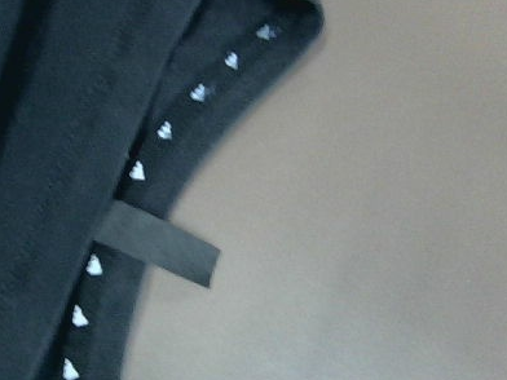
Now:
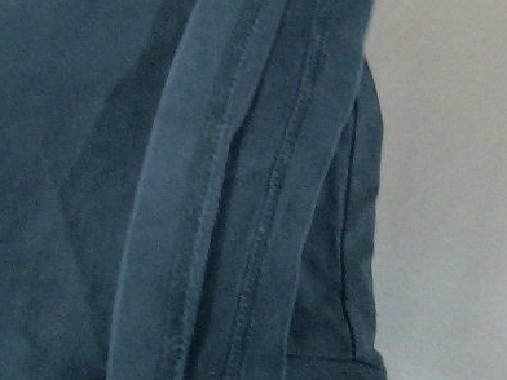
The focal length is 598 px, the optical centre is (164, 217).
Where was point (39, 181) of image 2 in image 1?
out of view
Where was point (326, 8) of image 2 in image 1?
out of view
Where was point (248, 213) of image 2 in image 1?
out of view
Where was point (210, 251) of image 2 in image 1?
out of view
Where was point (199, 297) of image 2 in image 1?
out of view
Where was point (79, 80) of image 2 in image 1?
out of view
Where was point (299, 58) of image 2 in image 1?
out of view
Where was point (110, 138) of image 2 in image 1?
out of view
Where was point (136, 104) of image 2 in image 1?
out of view
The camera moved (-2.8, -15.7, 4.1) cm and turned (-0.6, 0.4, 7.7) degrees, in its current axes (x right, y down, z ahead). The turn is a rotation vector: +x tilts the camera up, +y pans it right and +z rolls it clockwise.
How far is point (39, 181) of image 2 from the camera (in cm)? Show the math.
Match in image 1: out of view, so can't triangulate
Depth ~ 21.1 cm
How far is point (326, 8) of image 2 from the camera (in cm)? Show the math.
Match in image 1: out of view, so can't triangulate
Depth ~ 19.4 cm
